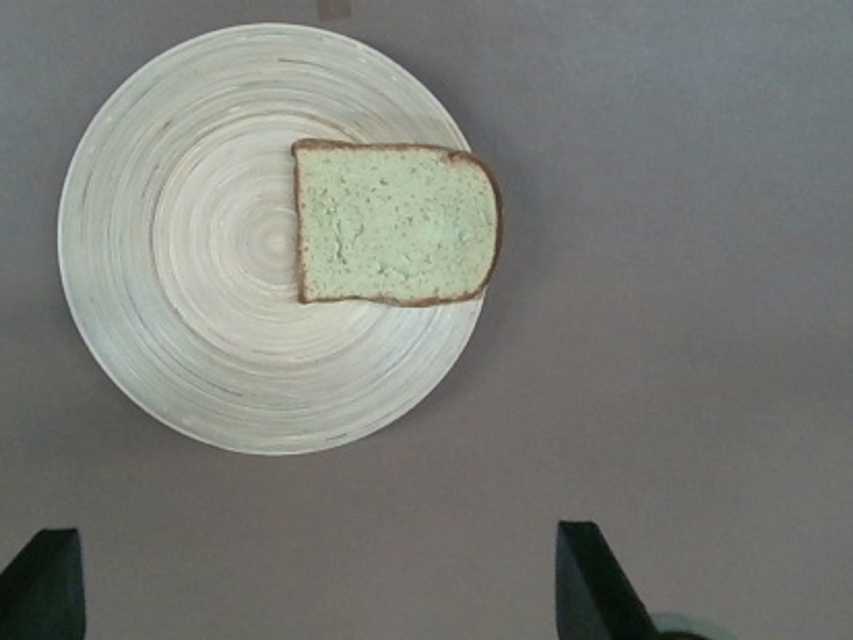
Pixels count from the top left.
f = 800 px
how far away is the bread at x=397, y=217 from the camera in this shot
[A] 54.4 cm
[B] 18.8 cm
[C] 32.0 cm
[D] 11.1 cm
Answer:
A
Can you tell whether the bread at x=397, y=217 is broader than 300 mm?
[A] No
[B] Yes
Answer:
A
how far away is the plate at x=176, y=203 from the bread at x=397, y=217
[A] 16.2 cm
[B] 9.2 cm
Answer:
A
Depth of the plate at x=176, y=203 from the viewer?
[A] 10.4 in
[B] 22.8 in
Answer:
B
